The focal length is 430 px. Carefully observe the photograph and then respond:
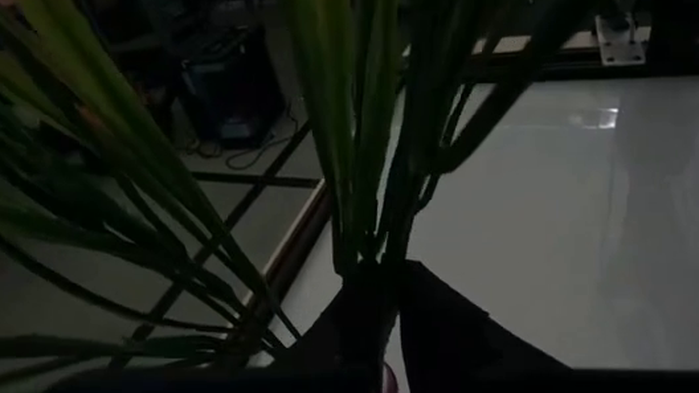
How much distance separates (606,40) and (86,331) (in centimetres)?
176.9

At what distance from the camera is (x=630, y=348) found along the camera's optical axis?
0.966 ft

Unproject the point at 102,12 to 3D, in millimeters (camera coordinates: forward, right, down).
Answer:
(3132, -1777, -1324)

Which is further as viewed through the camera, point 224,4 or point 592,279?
point 224,4

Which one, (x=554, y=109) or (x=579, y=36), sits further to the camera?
(x=579, y=36)

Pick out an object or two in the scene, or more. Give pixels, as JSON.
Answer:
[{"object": "green stems", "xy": [368, 125]}]

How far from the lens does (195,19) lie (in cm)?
340.7

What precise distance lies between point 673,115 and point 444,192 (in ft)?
0.932

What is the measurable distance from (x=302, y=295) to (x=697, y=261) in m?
0.334

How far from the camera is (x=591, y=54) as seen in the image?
61.2cm

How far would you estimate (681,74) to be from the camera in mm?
545

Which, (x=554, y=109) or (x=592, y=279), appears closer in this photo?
(x=592, y=279)

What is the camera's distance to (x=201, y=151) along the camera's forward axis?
8.462ft

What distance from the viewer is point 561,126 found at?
1.710 ft

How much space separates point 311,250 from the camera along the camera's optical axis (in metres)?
0.450

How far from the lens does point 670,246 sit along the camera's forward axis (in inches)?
13.85

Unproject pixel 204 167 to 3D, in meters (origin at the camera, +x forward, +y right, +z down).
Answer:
(2.422, -0.811, -0.162)

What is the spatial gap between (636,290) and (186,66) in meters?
2.354
